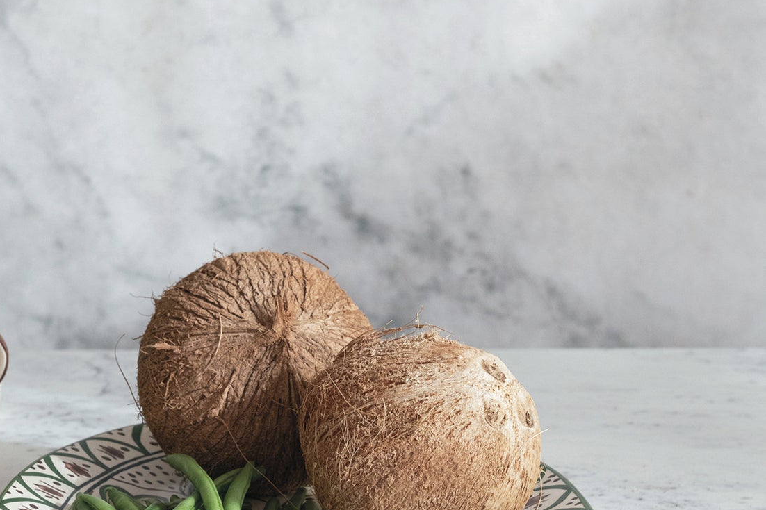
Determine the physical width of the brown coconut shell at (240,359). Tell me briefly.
The true width of the brown coconut shell at (240,359) is 120mm.
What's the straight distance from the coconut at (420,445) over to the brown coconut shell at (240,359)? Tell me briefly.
distance from the coconut at (420,445) to the brown coconut shell at (240,359) is roughly 125mm
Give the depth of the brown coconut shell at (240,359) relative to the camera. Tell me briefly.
Measured from the camera, the brown coconut shell at (240,359) is 881mm away.
